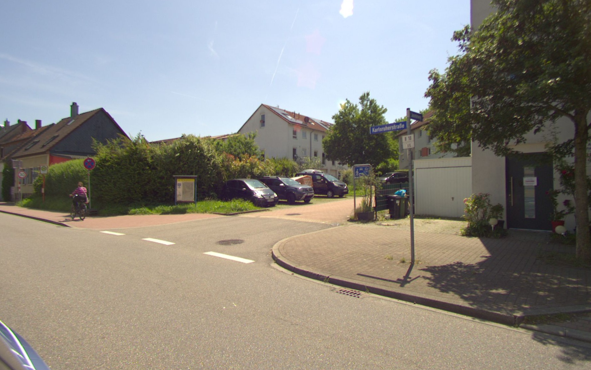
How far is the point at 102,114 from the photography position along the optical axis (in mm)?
33691

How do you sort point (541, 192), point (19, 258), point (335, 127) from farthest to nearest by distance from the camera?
1. point (335, 127)
2. point (541, 192)
3. point (19, 258)

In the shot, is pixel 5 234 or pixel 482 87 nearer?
pixel 482 87

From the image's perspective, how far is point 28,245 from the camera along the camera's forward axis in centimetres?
837

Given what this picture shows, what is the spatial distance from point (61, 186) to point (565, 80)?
86.7 ft

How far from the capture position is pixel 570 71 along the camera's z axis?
473 centimetres

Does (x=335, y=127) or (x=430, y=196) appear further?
(x=335, y=127)

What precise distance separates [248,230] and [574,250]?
807 cm

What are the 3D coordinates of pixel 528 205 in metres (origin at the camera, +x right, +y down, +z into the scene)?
(6.41, 0.55, 9.40)

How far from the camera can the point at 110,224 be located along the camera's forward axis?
44.5 feet

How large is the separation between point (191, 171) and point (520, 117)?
16.3 meters

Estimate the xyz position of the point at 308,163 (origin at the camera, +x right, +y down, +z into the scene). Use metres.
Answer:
(1.87, -3.00, 48.08)

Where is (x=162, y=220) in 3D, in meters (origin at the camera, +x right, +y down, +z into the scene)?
(-5.68, 1.49, 14.00)

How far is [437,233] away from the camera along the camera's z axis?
365 inches

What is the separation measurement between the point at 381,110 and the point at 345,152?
289 inches

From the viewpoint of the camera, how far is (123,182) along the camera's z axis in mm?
17265

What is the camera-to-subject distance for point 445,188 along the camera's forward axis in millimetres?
14051

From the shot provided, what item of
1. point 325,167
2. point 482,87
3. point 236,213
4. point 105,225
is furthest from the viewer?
point 325,167

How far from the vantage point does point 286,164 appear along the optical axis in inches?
1007

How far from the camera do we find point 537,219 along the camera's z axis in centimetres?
928

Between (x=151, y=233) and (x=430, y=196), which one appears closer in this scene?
(x=151, y=233)

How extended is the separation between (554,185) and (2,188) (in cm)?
5125

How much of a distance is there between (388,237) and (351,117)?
121 feet
